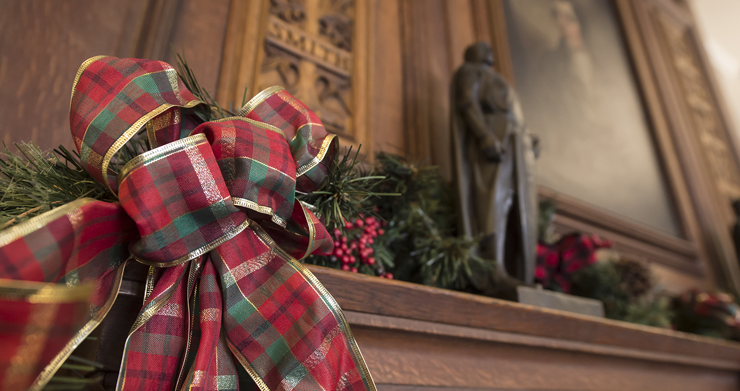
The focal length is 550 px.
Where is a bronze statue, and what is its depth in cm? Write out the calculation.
Location: (495, 164)
Edges: (473, 44), (517, 277)
Size in pixels = sqrt((517 - 473)**2 + (277 - 44)**2) = 237 px
Actual size ~ 39.0 cm
Depth = focal length * actual size / size in pixels = 550 * 39.0 / 237 = 90.5 cm
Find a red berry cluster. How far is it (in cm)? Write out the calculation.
Location: (358, 245)
Edges: (356, 219), (356, 272)
Size in pixels = 272 - 219 = 53 px
Actual size ~ 6.7 cm
Depth = focal length * actual size / size in pixels = 550 * 6.7 / 53 = 69.5 cm
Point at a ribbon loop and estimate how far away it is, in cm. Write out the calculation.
Location: (118, 106)
Edges: (77, 149), (163, 62)
Size in pixels = sqrt((163 - 77)**2 + (149 - 62)**2) = 122 px
Actual size ~ 10.0 cm
Depth = focal length * actual size / size in pixels = 550 * 10.0 / 122 = 45.1 cm
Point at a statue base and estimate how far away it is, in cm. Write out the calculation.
Location: (560, 301)
Edges: (516, 292), (603, 310)
Size in pixels = sqrt((603 - 516)**2 + (310 - 292)**2) = 89 px
Actual size ~ 13.4 cm
Depth = focal length * actual size / size in pixels = 550 * 13.4 / 89 = 82.8 cm
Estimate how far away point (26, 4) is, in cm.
71.3
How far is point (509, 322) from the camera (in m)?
0.708
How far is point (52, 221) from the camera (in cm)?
37.0
